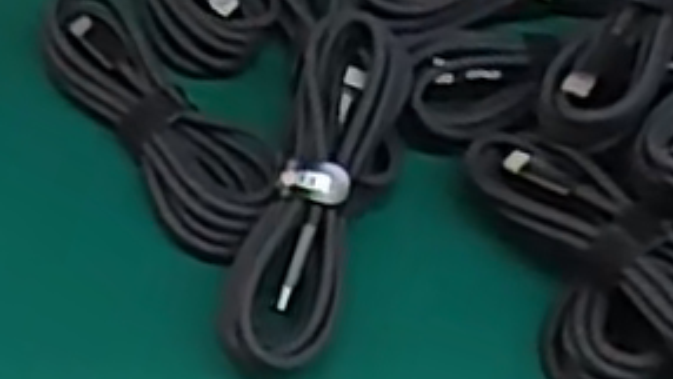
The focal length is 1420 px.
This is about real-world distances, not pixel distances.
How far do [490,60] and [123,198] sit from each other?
12.7 centimetres

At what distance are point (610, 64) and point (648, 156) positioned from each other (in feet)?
0.103

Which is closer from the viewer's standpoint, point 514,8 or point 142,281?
point 142,281

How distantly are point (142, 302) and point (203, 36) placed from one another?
3.79 inches

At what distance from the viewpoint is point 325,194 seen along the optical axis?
1.374ft

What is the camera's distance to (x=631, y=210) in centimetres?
42.3

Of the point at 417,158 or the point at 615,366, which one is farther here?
the point at 417,158

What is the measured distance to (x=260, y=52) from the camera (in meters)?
0.480

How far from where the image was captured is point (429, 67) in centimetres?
46.1

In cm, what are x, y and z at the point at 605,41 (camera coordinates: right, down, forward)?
(8.2, -4.6, 45.0)

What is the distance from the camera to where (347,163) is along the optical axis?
42.4 centimetres

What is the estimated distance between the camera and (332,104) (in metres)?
0.438

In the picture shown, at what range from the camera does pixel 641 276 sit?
0.406 m

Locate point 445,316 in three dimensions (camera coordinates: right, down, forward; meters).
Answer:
(0.032, 0.038, 0.438)

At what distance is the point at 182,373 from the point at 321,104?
0.091 m

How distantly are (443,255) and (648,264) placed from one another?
0.220 ft

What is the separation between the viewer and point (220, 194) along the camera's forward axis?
0.442 metres

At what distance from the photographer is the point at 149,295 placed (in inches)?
17.09

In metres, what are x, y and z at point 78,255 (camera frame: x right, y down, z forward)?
(-0.081, 0.021, 0.445)

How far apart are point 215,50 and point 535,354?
143mm
